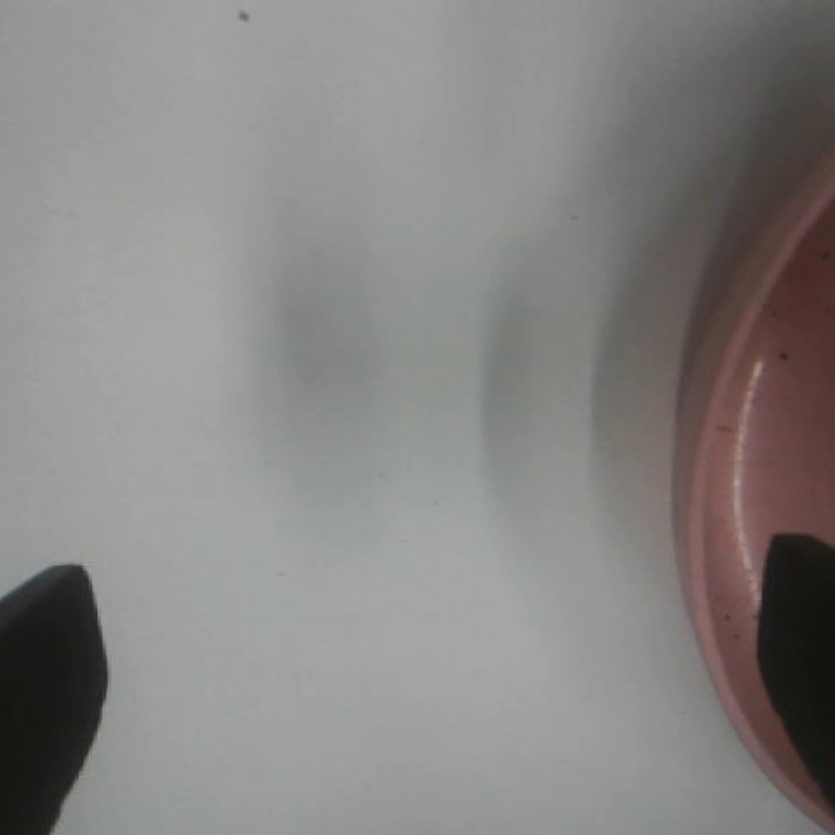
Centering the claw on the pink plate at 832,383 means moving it 3.6 inches to the right and 0.3 inches up.
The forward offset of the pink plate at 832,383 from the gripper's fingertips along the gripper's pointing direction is 3.5 inches.
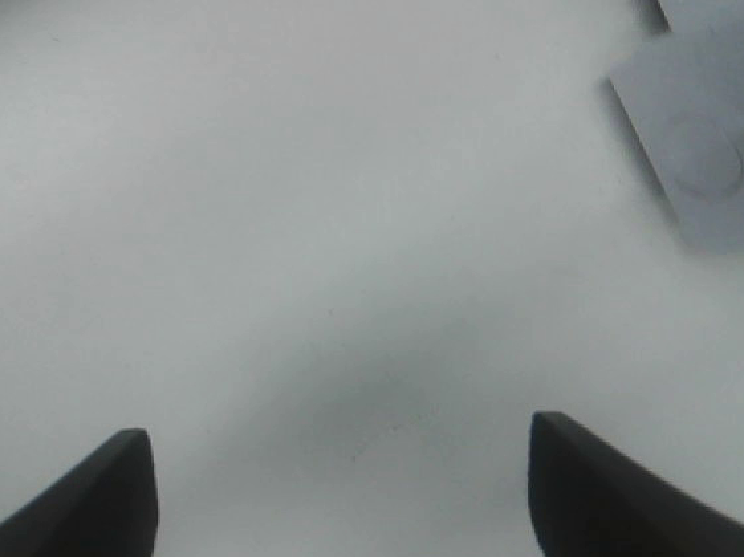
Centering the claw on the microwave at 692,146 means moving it 5.1 inches to the right and 1.6 inches up.
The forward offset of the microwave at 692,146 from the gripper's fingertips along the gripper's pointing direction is 6.0 inches.
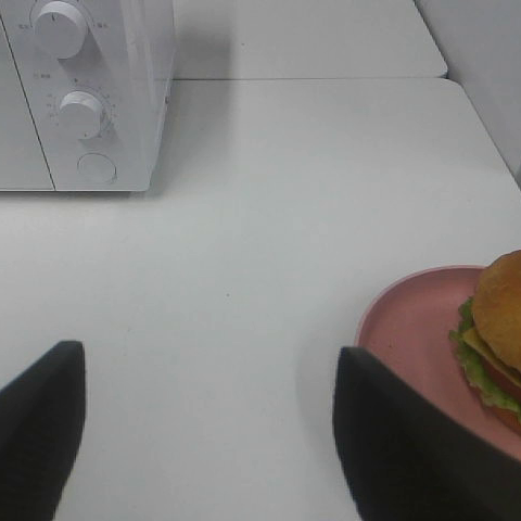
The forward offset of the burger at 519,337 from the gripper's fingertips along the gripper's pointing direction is 6.6 inches.
